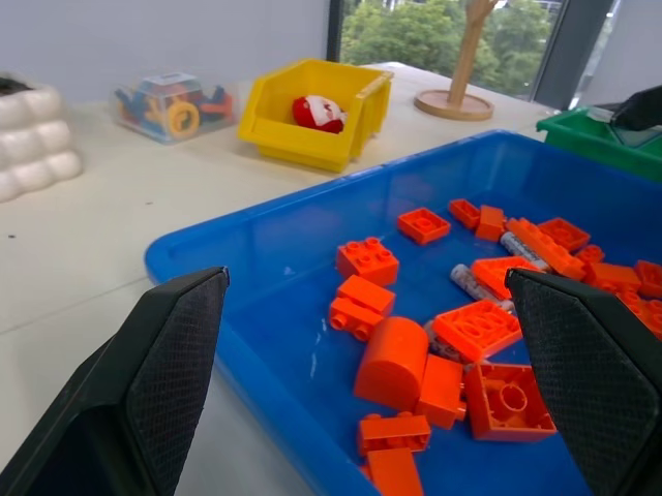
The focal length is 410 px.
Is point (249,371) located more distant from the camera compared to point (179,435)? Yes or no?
Yes
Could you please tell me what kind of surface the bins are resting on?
A pale tabletop
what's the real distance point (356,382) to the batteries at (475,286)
Best guess: 4.7 in.
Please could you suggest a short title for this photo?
Gripper Above a Tray of Toy Bricks
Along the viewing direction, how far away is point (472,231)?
Roughly 13.5 in from the viewpoint.
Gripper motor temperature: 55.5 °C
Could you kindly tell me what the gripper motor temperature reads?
55.5 °C
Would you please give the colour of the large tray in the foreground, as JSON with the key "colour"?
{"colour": "blue"}
